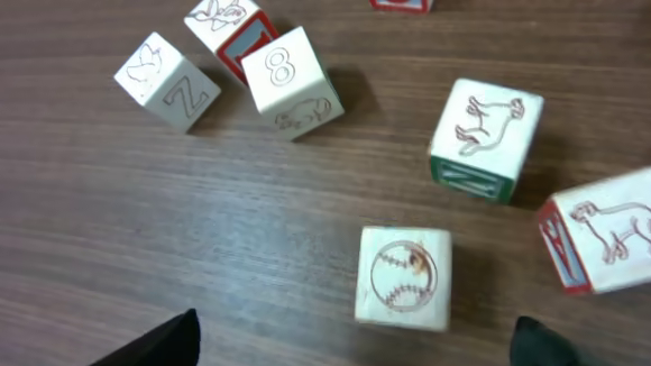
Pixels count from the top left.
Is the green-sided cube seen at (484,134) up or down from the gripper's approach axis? up
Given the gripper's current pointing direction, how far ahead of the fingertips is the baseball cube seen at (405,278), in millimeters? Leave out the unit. 22
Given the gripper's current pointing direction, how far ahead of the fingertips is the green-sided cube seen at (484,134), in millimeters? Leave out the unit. 47
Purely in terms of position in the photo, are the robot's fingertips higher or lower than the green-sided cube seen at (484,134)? lower
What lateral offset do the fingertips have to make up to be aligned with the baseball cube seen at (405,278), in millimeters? 16 to the right
